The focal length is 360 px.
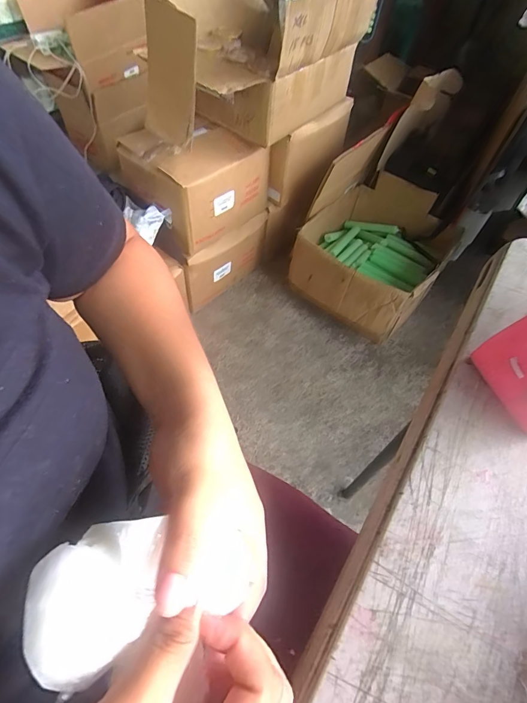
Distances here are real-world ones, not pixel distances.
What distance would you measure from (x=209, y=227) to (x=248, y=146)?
0.780 ft

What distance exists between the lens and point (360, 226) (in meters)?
1.393

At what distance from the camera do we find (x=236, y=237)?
45.58 inches

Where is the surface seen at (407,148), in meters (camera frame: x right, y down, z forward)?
(0.489, -0.689, 1.239)

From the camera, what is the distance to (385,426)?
105.5 cm

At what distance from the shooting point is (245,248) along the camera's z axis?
122.8 cm

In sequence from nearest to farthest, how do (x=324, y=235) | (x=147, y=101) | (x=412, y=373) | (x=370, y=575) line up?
1. (x=370, y=575)
2. (x=147, y=101)
3. (x=412, y=373)
4. (x=324, y=235)

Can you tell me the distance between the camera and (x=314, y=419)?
1059mm

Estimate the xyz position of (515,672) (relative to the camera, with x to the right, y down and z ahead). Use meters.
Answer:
(0.133, 0.169, 0.192)

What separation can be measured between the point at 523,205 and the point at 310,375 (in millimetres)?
1095

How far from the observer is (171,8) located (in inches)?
28.66

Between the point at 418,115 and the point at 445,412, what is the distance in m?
1.218

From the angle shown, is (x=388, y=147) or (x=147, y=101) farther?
(x=388, y=147)

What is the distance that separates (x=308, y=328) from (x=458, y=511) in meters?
1.016

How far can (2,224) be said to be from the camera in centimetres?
16.0

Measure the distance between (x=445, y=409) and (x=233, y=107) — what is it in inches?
36.99

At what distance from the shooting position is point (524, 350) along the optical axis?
258mm

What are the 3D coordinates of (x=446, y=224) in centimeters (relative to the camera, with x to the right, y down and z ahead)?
(63.0, -43.6, 125.5)

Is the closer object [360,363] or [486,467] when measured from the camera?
[486,467]

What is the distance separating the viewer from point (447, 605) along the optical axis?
209 mm

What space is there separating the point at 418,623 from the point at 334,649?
49 mm

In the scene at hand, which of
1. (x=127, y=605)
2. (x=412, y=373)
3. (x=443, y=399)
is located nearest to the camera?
(x=127, y=605)
